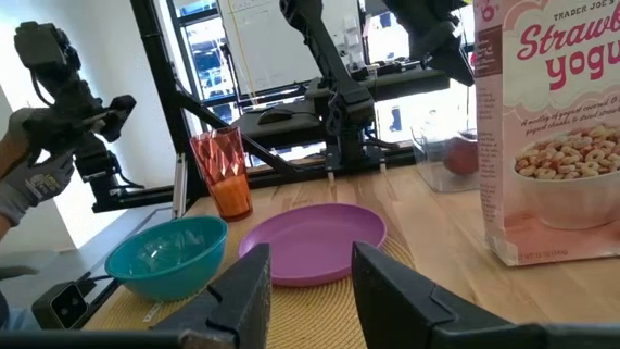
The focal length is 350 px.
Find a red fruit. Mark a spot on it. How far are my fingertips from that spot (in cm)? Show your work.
Where the fingertips would meet: pixel (314, 258), depth ≈ 10.9 cm
Red fruit: pixel (462, 147), depth ≈ 54.7 cm
Ahead = object depth - fingertip depth = 54.7 - 10.9 = 43.8 cm
Right of the fingertips ≈ 27.2 cm
Down from the fingertips ≈ -9.7 cm
Straight-line distance = sqrt(ahead^2 + right^2 + down^2) = sqrt(43.8^2 + 27.2^2 + (-9.7)^2) = 52.5 cm
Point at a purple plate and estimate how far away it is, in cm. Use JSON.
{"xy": [310, 234], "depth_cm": 51.3}
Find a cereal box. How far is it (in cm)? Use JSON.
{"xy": [548, 39], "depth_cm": 28.2}
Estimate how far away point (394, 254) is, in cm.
44.0
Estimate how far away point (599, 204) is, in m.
0.34
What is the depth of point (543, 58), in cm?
28.9
